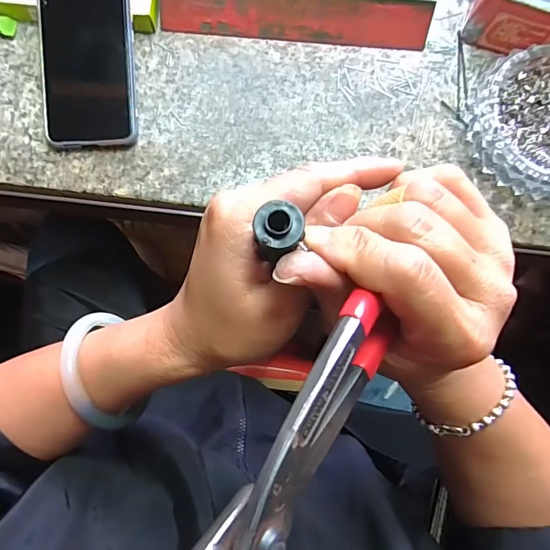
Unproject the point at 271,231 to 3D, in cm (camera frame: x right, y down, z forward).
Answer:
(-0.2, -1.5, 14.6)

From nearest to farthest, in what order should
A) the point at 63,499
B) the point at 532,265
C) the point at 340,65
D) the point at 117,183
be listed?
1. the point at 63,499
2. the point at 117,183
3. the point at 340,65
4. the point at 532,265

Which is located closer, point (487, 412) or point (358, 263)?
point (358, 263)

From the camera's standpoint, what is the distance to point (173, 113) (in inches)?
13.91

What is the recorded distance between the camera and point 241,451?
0.355m

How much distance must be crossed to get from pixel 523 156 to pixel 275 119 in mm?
204

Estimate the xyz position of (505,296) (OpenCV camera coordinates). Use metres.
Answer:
(0.081, 0.008, 0.151)

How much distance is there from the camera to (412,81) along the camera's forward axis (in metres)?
0.377

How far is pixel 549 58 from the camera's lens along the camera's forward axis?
0.367 meters

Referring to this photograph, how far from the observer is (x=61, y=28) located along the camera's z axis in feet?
1.104

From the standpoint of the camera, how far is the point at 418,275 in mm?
135

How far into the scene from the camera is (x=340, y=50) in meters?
0.378

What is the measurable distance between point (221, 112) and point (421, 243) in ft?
0.887

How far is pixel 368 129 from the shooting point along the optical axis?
0.365 metres

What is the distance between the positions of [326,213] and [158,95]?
0.836 ft

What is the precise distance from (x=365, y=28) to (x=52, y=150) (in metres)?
0.288

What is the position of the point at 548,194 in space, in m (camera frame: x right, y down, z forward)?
(0.223, -0.065, 0.357)

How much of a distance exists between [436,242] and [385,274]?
2.1cm

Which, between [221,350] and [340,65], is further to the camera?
[340,65]

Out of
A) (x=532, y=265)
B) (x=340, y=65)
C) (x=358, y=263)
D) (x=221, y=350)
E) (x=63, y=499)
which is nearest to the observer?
(x=358, y=263)

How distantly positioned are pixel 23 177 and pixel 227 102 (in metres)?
0.183

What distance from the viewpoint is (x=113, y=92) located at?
34.6 cm

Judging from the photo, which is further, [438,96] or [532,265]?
[532,265]
